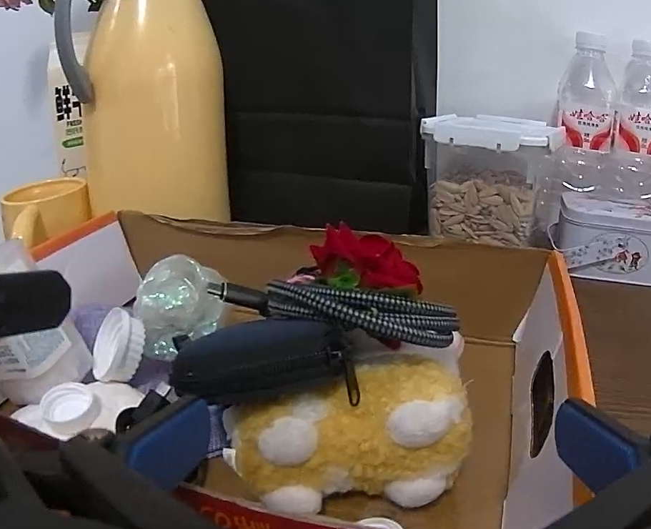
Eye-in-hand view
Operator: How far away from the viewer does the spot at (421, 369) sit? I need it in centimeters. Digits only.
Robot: 21.2
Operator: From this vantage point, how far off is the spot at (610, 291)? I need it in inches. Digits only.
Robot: 16.4
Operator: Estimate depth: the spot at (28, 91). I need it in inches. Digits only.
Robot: 31.8
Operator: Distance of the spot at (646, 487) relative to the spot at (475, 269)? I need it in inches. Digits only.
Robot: 10.5
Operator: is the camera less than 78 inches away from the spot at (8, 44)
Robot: yes
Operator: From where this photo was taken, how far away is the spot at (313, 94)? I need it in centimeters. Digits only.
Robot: 51.2
